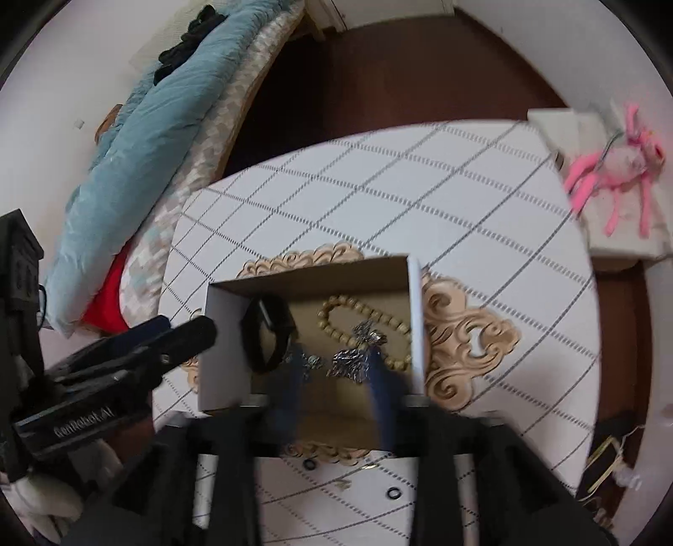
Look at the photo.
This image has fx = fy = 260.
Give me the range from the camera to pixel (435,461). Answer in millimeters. That's 55 mm.
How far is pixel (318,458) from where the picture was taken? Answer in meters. Approximately 0.206 m.
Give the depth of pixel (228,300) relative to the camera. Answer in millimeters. Approximately 235 mm.
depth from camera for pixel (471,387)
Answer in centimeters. Approximately 17.6 cm.
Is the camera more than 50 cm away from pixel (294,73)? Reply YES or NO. YES.
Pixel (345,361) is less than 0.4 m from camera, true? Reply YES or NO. YES.
